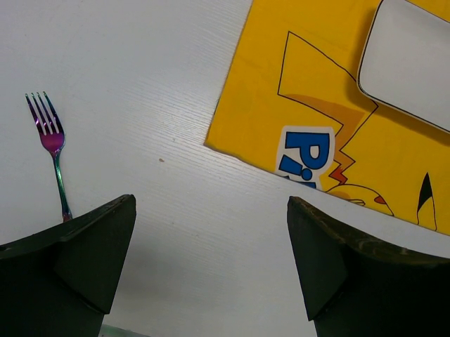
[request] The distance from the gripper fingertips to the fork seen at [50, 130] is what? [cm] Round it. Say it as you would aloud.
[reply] twenty-seven centimetres
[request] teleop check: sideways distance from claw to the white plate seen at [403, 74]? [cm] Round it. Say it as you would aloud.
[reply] right: twenty-seven centimetres
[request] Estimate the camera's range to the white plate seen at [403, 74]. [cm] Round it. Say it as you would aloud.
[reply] forty centimetres
